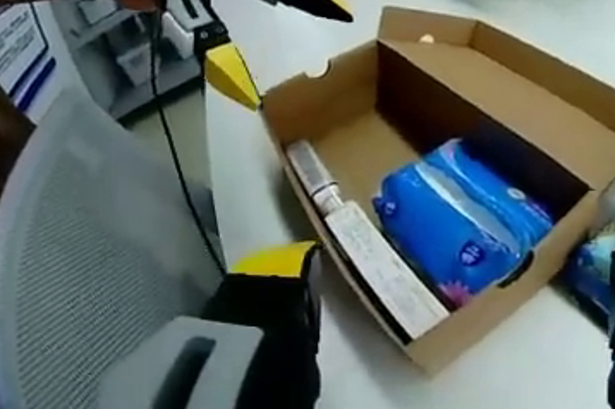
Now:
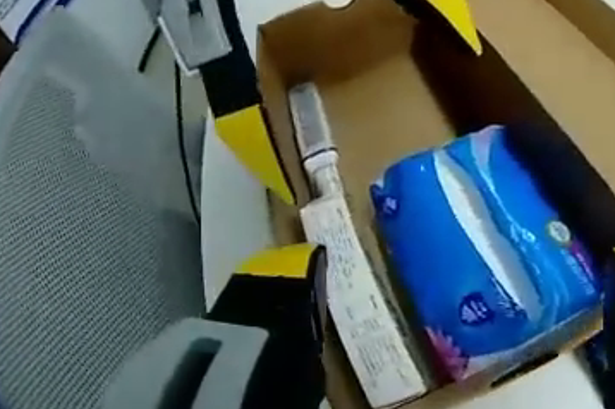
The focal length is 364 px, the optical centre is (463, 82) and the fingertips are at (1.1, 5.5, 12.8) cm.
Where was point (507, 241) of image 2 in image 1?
[483, 206]
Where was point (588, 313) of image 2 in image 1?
[551, 236]
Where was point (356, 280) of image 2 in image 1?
[379, 252]
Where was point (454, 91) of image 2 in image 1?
[415, 126]
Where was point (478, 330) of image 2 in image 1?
[476, 268]
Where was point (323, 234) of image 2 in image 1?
[346, 228]
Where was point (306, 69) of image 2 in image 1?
[298, 130]
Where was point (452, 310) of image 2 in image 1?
[454, 260]
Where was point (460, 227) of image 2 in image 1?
[448, 204]
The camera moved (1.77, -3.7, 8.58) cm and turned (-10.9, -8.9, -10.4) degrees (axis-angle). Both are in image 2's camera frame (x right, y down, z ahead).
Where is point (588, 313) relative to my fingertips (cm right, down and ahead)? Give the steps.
In image 1: (551, 236)
Lens distortion: too large to triangulate
Depth by eye ≈ 14.1 cm
Right of the camera ≈ 6.0 cm
Down from the camera ≈ 11.1 cm
From the fingertips = (right, down, depth) − fingertips = (6.0, 11.1, 14.1) − (1.1, 5.5, 12.8) = (4.9, 5.6, 1.3) cm
Between the fingers? no
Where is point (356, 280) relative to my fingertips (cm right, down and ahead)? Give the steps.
In image 1: (379, 252)
Lens distortion: too large to triangulate
Depth by eye ≈ 15.4 cm
Right of the camera ≈ -5.3 cm
Down from the camera ≈ 9.7 cm
From the fingertips = (right, down, depth) − fingertips = (-5.3, 9.7, 15.4) − (1.1, 5.5, 12.8) = (-6.4, 4.2, 2.6) cm
Between the fingers? no
